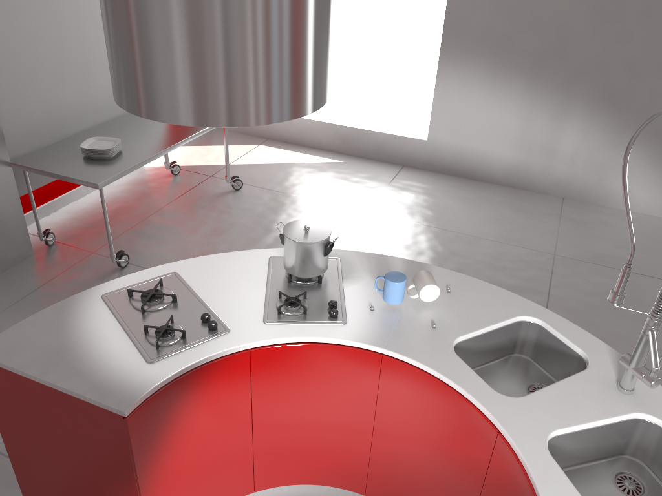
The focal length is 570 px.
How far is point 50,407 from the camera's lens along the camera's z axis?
1812 millimetres

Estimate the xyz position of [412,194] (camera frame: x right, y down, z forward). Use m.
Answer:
(0.72, -0.48, 5.09)

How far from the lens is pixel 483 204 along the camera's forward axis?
4.99m

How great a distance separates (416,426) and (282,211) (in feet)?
9.53

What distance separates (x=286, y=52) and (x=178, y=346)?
1011 millimetres

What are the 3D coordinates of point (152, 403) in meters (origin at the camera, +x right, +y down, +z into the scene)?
(-0.55, 0.48, 1.76)

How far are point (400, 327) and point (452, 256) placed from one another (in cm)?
225

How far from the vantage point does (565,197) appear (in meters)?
5.17

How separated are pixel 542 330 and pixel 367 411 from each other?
714 millimetres

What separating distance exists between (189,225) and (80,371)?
2710mm

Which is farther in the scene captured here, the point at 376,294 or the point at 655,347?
the point at 376,294

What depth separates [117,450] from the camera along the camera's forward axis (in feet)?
5.81

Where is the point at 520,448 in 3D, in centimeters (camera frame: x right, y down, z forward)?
(53, 56, 161)

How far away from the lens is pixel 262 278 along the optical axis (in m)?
2.28

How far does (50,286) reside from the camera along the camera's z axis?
364cm

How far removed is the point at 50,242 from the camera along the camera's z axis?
404 cm

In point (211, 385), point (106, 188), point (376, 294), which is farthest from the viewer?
point (106, 188)

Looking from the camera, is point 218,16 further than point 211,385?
No

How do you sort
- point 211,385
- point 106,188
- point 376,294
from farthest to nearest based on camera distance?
point 106,188 > point 376,294 > point 211,385

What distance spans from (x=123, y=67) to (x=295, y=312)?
39.4 inches

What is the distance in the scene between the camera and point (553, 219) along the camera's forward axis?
4.79 meters

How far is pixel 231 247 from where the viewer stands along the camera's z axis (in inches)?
164

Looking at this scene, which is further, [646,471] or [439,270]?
[439,270]
